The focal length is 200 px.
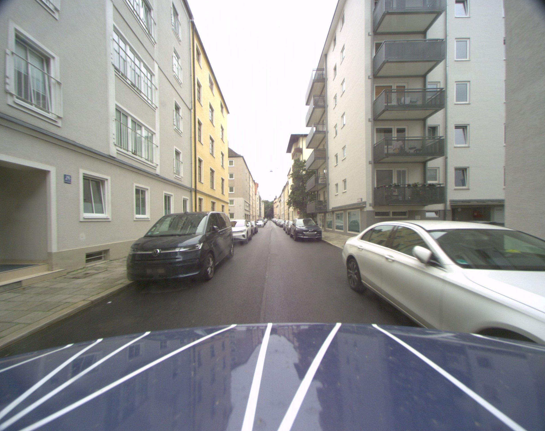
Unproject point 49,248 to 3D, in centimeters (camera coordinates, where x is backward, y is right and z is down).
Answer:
(-526, -586, 87)

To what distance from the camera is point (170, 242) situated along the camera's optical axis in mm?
4974

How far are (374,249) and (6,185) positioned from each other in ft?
30.1

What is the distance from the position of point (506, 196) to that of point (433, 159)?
8.49m

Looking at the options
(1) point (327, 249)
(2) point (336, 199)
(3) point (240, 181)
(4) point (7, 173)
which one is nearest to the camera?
(4) point (7, 173)

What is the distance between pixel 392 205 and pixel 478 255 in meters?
9.55

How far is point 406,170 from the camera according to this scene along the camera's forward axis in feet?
44.0

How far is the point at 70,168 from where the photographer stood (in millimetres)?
5880

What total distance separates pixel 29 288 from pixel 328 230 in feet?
69.7

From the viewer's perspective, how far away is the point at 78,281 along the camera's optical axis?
5.48m

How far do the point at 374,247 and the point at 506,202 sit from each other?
13.9 feet

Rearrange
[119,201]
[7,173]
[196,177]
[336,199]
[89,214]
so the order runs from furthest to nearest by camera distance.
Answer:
[336,199], [196,177], [119,201], [89,214], [7,173]

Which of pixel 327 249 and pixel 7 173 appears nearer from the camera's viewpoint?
pixel 7 173

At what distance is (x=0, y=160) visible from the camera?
435 centimetres

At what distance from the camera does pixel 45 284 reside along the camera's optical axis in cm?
495

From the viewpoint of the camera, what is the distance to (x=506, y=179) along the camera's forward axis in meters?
5.30

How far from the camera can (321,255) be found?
906cm

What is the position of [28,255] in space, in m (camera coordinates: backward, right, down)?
(-5.24, -6.41, 1.05)

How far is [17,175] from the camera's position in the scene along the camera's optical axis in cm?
507

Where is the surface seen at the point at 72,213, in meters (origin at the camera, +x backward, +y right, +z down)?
(-5.90, -5.89, -0.05)

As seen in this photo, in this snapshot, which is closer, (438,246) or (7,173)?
(438,246)

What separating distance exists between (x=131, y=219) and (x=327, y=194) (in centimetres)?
1906

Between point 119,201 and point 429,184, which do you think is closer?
point 119,201
